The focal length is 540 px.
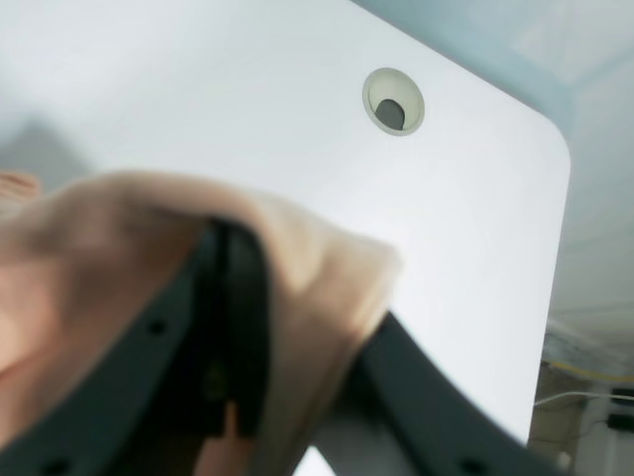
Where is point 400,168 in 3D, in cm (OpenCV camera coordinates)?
(7.4, -6.2, 50.1)

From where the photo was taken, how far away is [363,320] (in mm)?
87

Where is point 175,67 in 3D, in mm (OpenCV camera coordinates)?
(-111, -133, 422)

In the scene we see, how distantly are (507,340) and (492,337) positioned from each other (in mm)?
18

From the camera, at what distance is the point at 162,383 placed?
0.240 feet

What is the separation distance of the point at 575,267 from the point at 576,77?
0.585 meters

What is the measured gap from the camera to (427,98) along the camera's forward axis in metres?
0.536

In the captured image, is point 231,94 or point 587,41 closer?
point 231,94

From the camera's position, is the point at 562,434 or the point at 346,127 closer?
the point at 346,127

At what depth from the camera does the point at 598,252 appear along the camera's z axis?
3.548ft

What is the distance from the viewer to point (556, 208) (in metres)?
0.583

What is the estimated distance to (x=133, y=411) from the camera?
65 millimetres

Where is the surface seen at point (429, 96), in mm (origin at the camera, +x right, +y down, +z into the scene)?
(106, -135, 538)

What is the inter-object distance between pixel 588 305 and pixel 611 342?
0.296m

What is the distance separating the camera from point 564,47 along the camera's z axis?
65.3cm

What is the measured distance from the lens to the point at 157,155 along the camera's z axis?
0.397 metres

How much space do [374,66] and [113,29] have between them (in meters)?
0.233

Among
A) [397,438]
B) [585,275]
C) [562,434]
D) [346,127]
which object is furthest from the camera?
[562,434]

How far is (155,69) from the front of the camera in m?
0.413

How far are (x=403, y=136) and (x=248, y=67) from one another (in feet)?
0.514

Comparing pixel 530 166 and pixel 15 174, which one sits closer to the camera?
pixel 15 174

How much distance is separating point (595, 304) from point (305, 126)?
1114 millimetres

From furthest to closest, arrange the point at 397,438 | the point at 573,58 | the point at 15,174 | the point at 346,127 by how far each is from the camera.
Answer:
the point at 573,58, the point at 346,127, the point at 15,174, the point at 397,438
